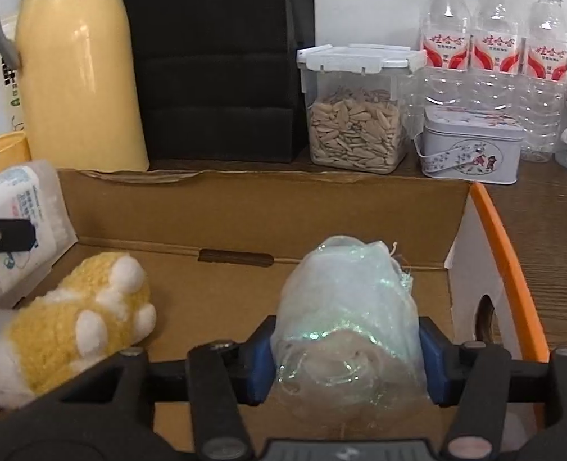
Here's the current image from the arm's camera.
distance camera pixel [287, 41]
Give it in inches. A rough figure will do. Format: JSON
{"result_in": 16}

Give me the depth of pixel [468, 209]. Give it in inches. A rough figure will do. Format: JSON
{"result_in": 9}

What's the straight distance from pixel [179, 123] over to pixel [345, 385]? Give it in inches. A rough figure will do. Format: JSON
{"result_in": 18}

Taking pixel [345, 385] as the closer one, how much farther is pixel [179, 123]? Give it in inches. A rough figure will do. Format: JSON
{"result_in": 15}

